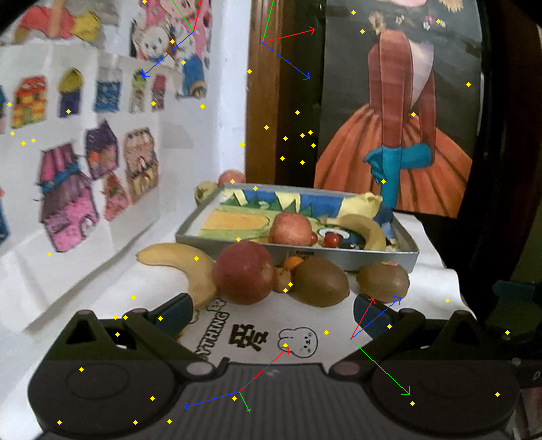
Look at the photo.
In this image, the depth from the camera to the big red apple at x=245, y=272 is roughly 24.6 cm.
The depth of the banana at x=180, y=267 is 31.4 cm.
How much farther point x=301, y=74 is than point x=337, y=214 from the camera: 14.7 cm.
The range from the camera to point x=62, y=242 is 19.7 cm.
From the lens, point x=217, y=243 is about 33.4 cm away.
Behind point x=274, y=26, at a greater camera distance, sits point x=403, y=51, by 12.5 cm.
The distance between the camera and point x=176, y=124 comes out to 39.5 cm.
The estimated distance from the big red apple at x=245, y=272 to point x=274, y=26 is 57.5 cm.
